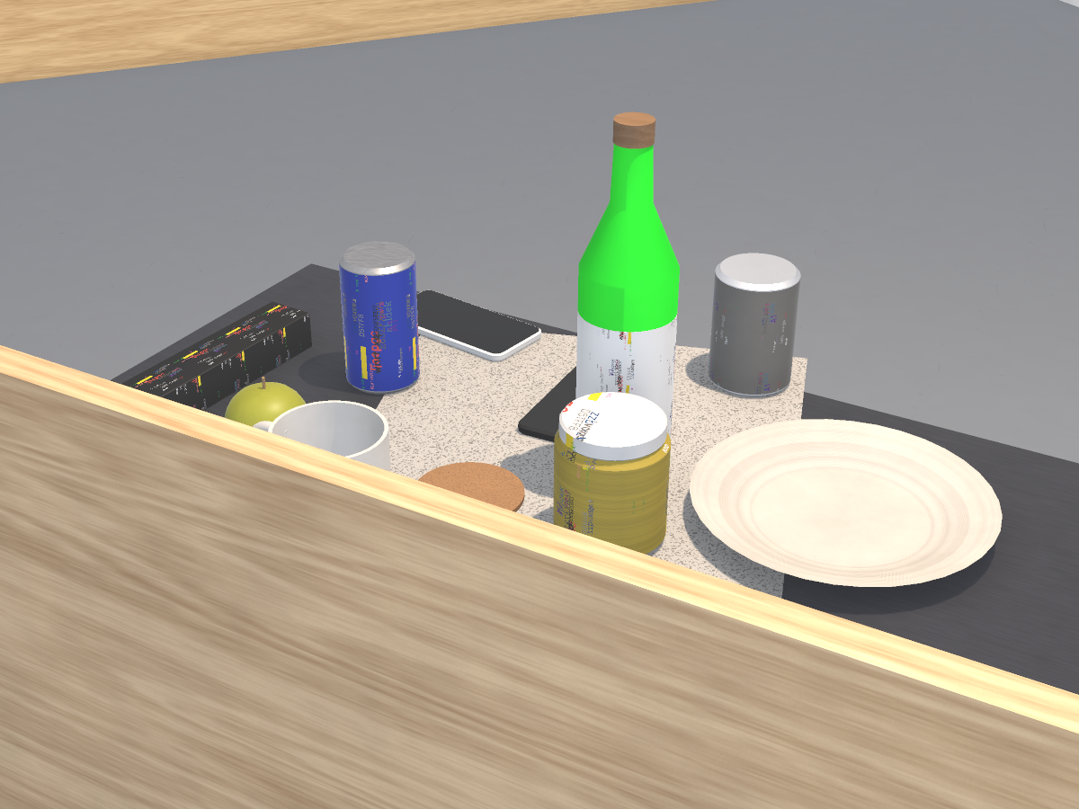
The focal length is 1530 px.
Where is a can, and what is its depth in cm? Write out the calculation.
Pixel: (753, 324)
Endpoints: (746, 396), (759, 253)
Span in pixels = √((759 − 746)² + (396 − 253)²) = 144 px
True span ≈ 12.6 cm
Depth = focal length × true span ÷ span in pixels = 1530 × 12.6 ÷ 144 = 133.9 cm
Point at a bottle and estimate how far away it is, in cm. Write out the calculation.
Pixel: (628, 281)
Endpoints: (622, 392), (637, 112)
Span in pixels = √((637 − 622)² + (392 − 112)²) = 280 px
True span ≈ 21.0 cm
Depth = focal length × true span ÷ span in pixels = 1530 × 21.0 ÷ 280 = 114.8 cm
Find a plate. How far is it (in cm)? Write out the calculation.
Pixel: (845, 502)
Endpoints: (690, 478), (1000, 527)
Span in pixels = √((1000 − 690)² + (527 − 478)²) = 314 px
True span ≈ 23.5 cm
Depth = focal length × true span ÷ span in pixels = 1530 × 23.5 ÷ 314 = 114.5 cm
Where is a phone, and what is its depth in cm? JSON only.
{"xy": [472, 327], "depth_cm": 145.3}
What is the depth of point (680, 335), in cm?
289.2
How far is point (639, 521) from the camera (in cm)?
111.5
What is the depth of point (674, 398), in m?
1.352
